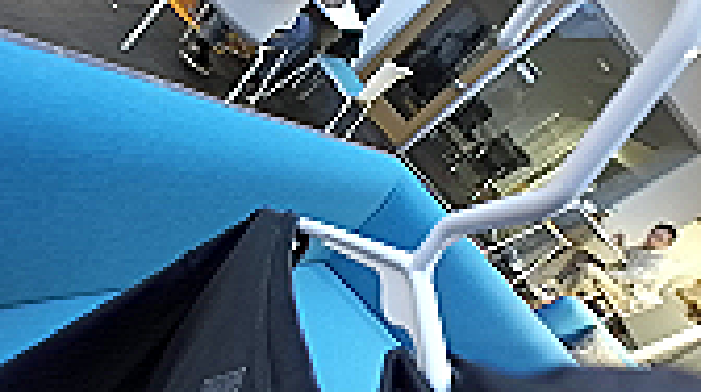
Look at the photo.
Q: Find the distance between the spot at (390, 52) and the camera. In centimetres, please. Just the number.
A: 370.2
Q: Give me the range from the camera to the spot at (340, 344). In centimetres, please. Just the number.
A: 86.9
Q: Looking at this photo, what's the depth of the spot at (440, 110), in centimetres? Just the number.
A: 372.6
